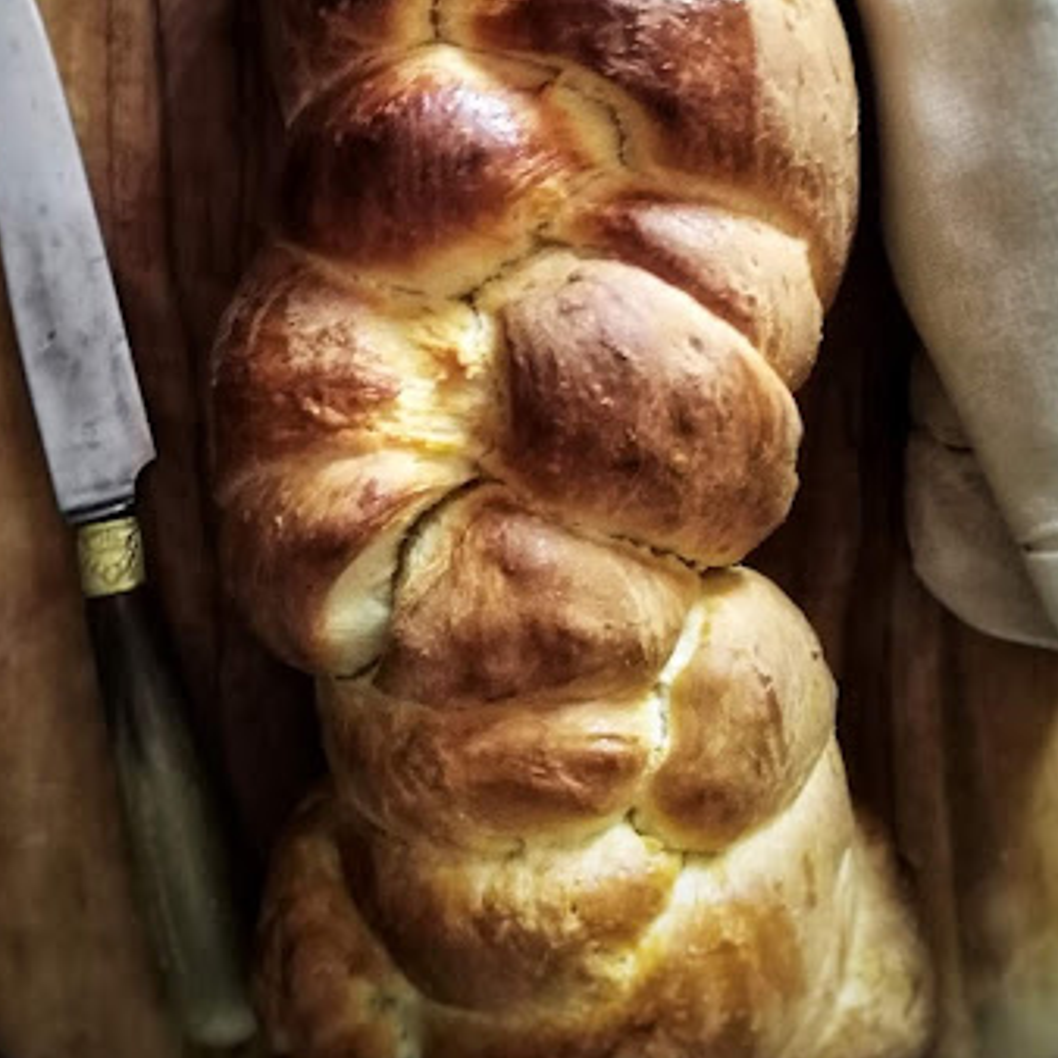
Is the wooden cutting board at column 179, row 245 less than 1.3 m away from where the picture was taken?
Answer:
Yes.
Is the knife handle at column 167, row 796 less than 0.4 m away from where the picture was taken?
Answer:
No.
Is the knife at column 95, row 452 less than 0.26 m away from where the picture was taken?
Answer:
No.
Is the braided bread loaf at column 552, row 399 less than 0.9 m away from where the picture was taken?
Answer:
Yes.
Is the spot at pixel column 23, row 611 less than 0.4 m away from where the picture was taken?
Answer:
No.
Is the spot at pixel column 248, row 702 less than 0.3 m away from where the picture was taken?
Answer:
No.
